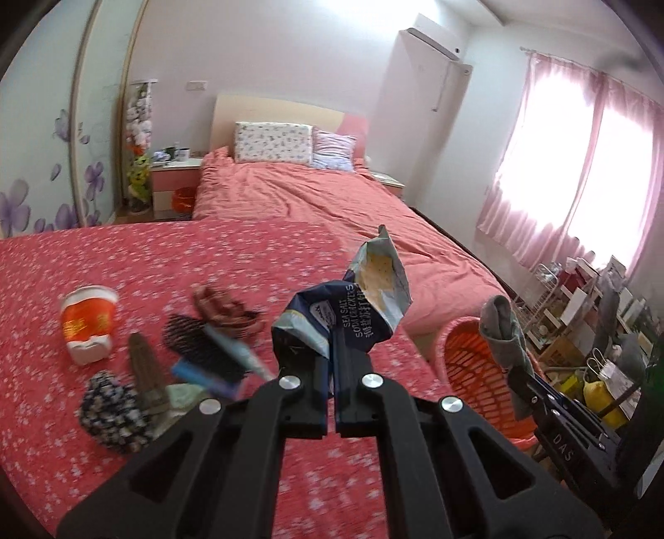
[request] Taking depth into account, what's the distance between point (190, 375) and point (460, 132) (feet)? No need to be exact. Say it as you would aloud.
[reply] eleven feet
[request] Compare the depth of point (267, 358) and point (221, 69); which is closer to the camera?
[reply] point (267, 358)
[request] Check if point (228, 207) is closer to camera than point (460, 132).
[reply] yes
